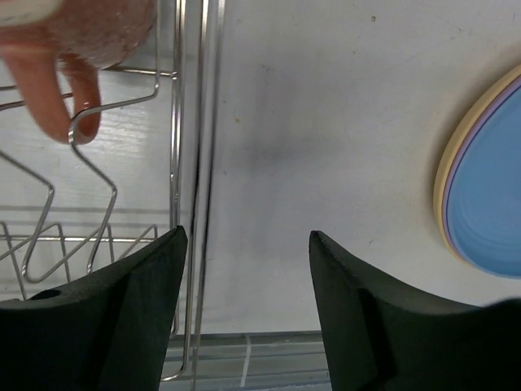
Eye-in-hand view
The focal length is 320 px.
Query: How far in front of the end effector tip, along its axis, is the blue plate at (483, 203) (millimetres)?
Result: ~89 mm
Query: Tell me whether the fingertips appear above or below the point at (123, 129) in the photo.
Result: below
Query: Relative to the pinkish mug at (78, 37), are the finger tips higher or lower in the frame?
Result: lower
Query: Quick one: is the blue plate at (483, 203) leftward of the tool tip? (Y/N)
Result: N
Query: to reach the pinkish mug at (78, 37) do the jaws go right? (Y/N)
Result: N
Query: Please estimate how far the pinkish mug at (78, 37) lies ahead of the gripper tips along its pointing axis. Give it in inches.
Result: ~0.9 in
